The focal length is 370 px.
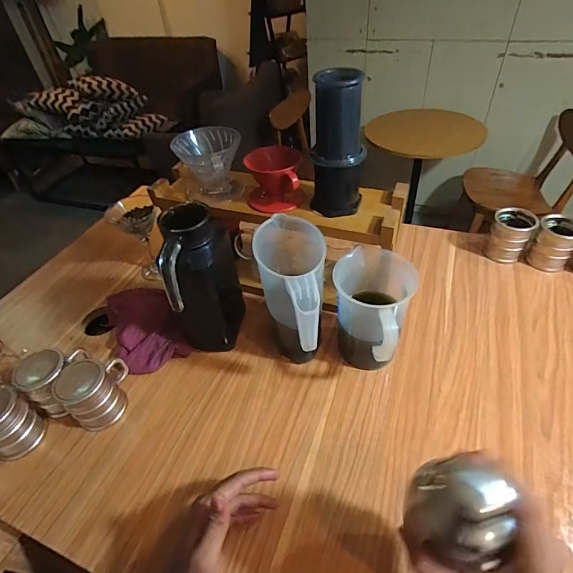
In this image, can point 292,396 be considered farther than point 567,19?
No

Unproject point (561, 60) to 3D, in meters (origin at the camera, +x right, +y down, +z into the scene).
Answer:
(1.398, -1.149, 1.863)

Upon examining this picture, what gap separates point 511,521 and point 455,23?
238.5cm

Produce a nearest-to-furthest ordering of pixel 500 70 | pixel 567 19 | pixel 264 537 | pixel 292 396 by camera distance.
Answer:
1. pixel 264 537
2. pixel 292 396
3. pixel 567 19
4. pixel 500 70

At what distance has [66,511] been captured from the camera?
0.485m

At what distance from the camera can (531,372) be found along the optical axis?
22.71 inches

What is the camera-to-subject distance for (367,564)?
419mm

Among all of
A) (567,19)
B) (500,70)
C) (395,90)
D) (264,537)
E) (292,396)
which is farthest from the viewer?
(395,90)

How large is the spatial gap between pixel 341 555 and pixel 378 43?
95.70 inches

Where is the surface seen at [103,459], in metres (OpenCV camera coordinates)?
(-0.266, 0.251, 0.531)

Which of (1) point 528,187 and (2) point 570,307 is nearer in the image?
(2) point 570,307

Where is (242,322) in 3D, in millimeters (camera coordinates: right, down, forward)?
(-83, 67, 684)

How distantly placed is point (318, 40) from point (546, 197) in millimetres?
1569

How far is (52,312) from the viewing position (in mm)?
757

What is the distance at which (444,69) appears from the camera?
6.842 ft

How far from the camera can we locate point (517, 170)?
2.242m

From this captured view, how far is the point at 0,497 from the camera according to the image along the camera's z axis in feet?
1.655

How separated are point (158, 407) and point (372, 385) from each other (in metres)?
0.344

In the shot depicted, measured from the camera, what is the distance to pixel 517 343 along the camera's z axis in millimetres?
618

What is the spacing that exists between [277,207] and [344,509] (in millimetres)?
454

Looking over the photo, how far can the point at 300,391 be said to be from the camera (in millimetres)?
585

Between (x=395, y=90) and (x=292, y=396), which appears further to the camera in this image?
(x=395, y=90)

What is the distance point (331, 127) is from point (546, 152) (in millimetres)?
2210
